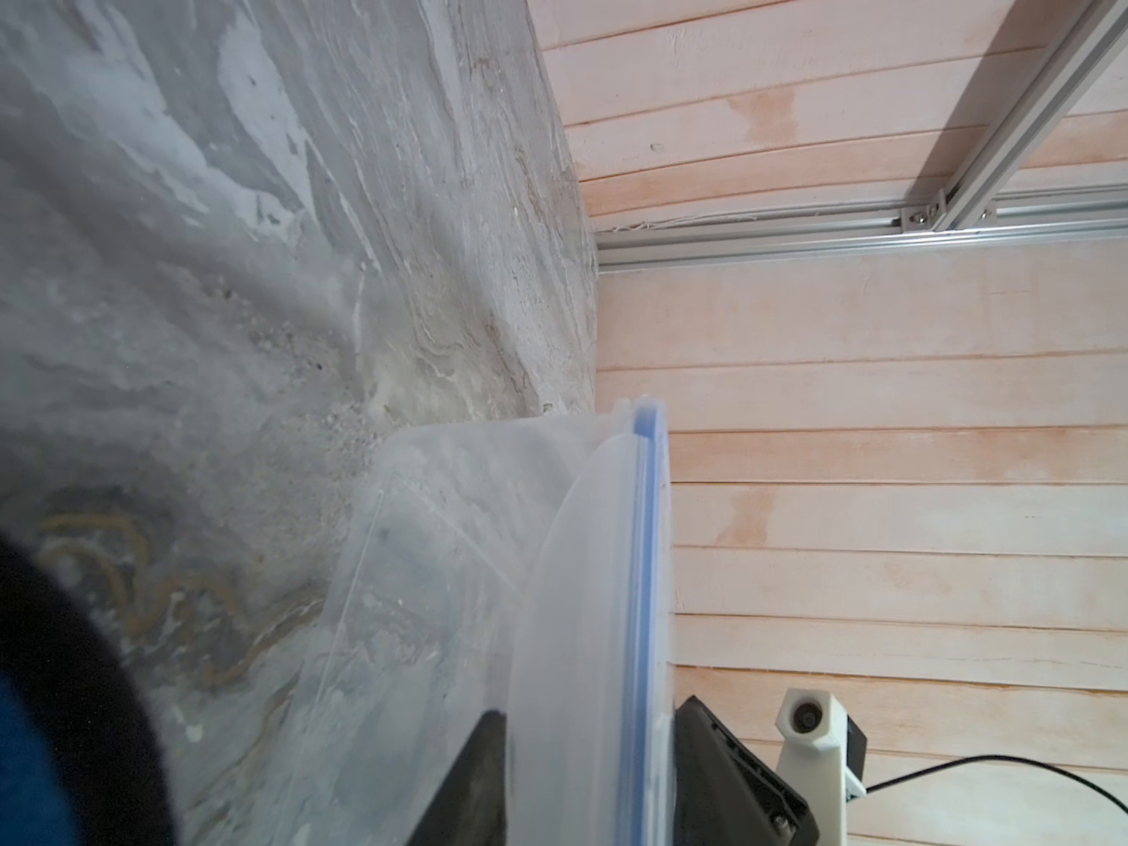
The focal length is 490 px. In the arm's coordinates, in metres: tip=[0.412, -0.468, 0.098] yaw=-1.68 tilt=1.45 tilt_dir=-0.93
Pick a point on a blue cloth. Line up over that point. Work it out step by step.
Blue cloth: pixel (24, 821)
Going straight down, the gripper lands at: (251, 717)
Gap right in the picture ~ -0.038 m
Gap up in the picture ~ -0.005 m
Picture right, in the arm's axes = (cos(yaw), sin(yaw)) = (cos(-1.68), sin(-1.68)) = (-0.109, -0.994)
Picture up, in the arm's axes = (-sin(yaw), cos(yaw)) = (0.994, -0.109)
Move = gap right * picture right + gap up * picture up = -0.038 * (-0.109, -0.994) + (-0.005) * (0.994, -0.109) = (-0.001, 0.038) m
Target = tip + move = (0.412, -0.468) + (-0.001, 0.038) = (0.411, -0.430) m
Distance to move = sqrt((-0.001)**2 + 0.038**2) = 0.038 m
Lined up already (within 0.02 m)? 0.038 >= 0.02, so no
